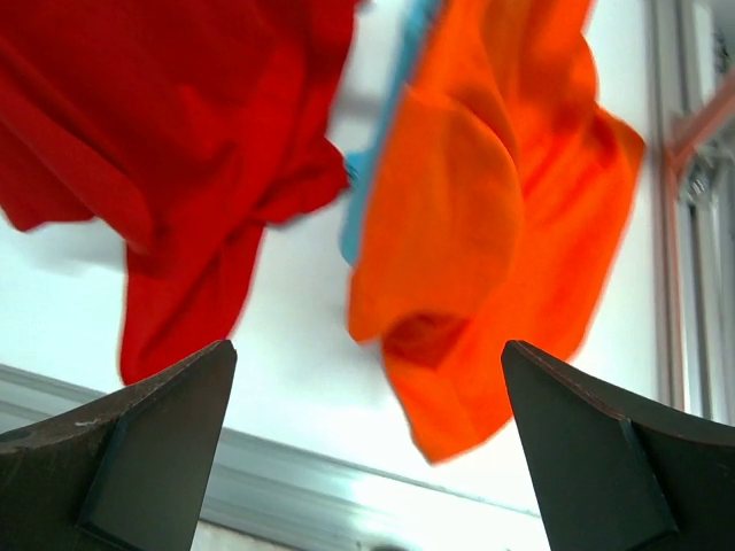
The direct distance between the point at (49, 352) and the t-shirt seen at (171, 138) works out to 26.2 cm.
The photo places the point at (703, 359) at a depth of 41.1 cm.
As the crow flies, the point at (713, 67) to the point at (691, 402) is 45.2 cm.
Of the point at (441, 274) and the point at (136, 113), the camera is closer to the point at (441, 274).
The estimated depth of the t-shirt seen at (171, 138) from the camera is 46.5 cm.
